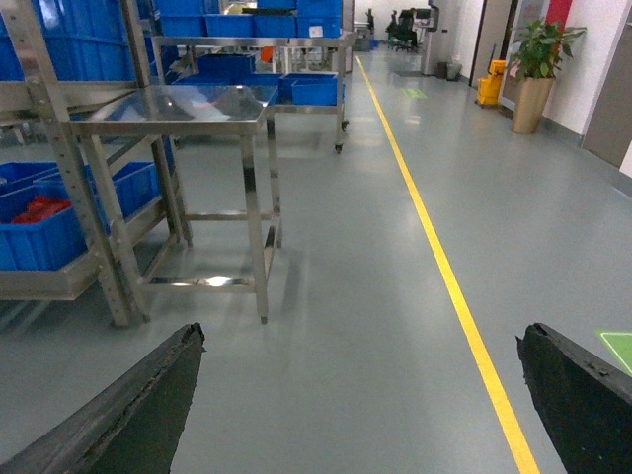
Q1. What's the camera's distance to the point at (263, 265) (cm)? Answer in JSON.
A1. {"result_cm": 140}

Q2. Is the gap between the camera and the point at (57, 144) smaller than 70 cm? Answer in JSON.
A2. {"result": false}

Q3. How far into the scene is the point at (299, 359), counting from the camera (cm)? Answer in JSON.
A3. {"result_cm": 138}

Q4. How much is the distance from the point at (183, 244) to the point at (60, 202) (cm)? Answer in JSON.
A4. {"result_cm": 62}

